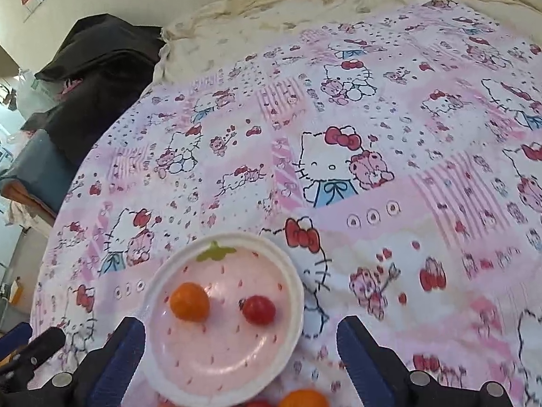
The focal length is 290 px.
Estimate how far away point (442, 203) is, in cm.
23.4
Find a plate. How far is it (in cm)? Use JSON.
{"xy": [214, 364], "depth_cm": 28.6}
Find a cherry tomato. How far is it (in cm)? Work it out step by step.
Position in the image: (258, 309)
Opposite edges: (241, 310), (275, 310)
Size in pixels = 275 - 241 = 34 px
Real size ≈ 3.4 cm
Depth = focal length × real size / size in pixels = 290 × 3.4 / 34 = 29.0 cm
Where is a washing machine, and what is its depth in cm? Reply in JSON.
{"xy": [0, 158], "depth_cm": 206.3}
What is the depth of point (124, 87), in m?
0.97
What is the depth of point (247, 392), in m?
0.23
